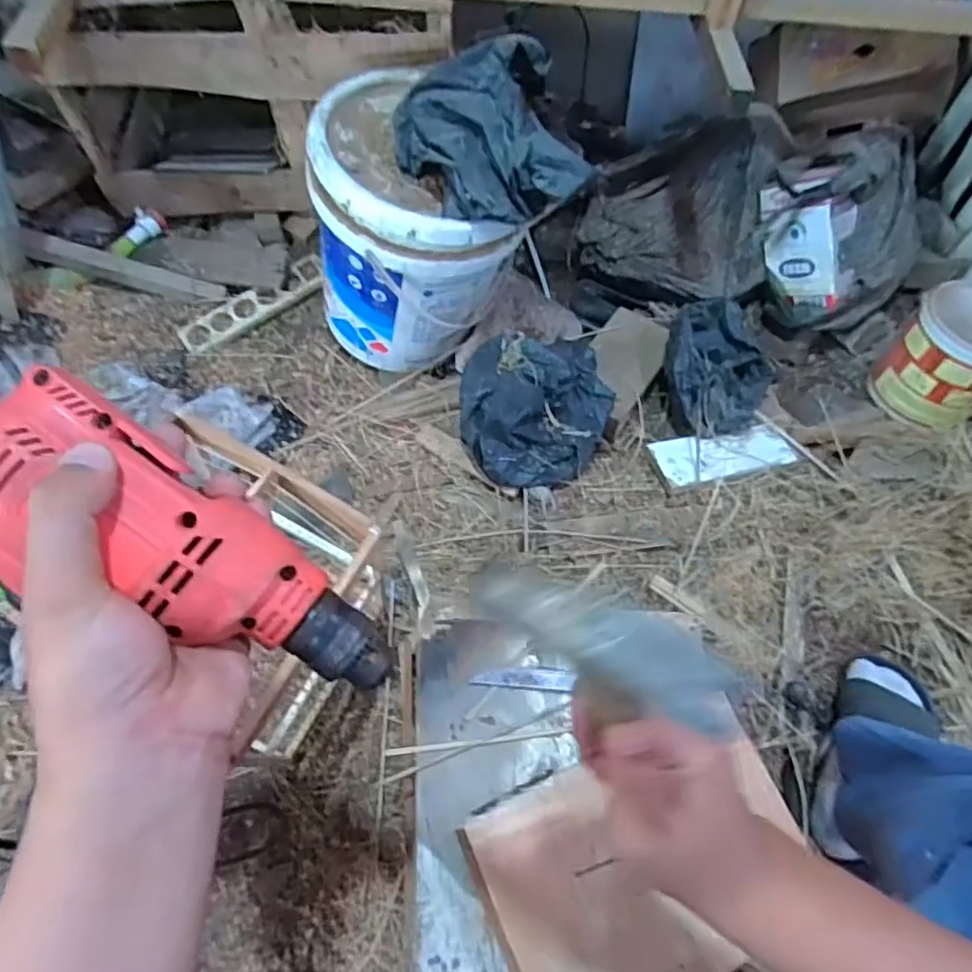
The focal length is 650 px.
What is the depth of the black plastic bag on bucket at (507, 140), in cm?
77.8
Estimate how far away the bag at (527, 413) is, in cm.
99.2
